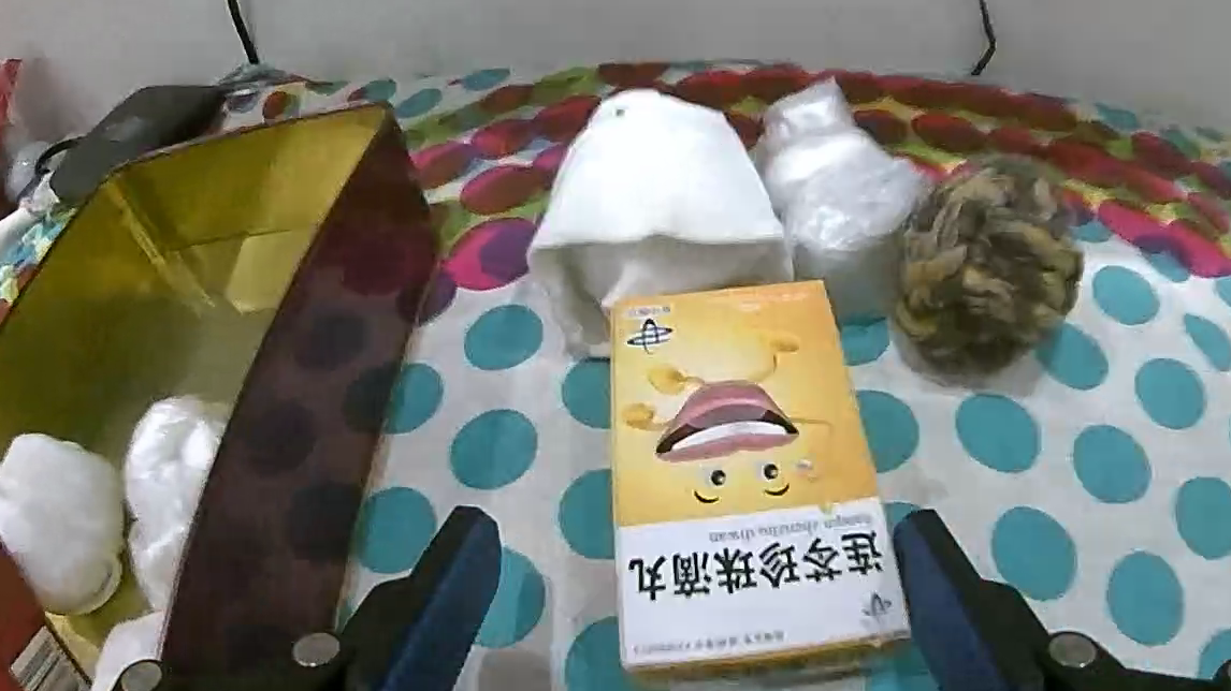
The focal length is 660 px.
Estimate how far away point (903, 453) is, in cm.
15.8
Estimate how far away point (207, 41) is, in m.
0.300
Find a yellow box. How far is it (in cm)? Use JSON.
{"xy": [755, 556], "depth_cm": 11.4}
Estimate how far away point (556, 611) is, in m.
0.137
